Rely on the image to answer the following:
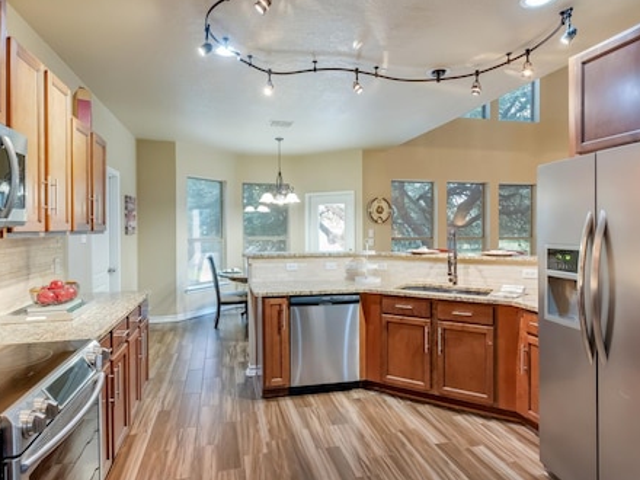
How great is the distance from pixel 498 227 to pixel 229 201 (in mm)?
4683

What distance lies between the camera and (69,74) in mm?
3193

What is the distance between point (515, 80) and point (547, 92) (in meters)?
4.63

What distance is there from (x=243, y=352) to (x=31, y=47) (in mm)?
3319

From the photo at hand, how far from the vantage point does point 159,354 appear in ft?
14.6

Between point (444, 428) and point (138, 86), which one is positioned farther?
point (138, 86)

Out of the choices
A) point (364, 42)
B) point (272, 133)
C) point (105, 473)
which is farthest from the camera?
point (272, 133)

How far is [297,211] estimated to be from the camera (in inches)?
282

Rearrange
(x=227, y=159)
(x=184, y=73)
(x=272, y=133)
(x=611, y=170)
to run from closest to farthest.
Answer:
(x=611, y=170), (x=184, y=73), (x=272, y=133), (x=227, y=159)

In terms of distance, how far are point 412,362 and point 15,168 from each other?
2.88m

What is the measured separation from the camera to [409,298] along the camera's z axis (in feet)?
10.7

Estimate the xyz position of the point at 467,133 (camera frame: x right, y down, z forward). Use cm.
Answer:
(254, -185, 696)

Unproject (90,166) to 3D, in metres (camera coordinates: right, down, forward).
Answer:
(-1.60, -0.52, 2.82)

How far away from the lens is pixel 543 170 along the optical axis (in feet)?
7.30

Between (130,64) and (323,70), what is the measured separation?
59.8 inches

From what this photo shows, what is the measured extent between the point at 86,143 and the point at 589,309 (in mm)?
3125

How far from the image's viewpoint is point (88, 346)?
1767mm

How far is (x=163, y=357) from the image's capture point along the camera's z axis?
171 inches

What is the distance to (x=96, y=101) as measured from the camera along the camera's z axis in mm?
3968

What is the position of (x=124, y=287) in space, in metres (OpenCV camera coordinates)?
(-2.49, 0.60, 5.14)

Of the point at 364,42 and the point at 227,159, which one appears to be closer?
the point at 364,42

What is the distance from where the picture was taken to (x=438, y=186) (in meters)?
6.89
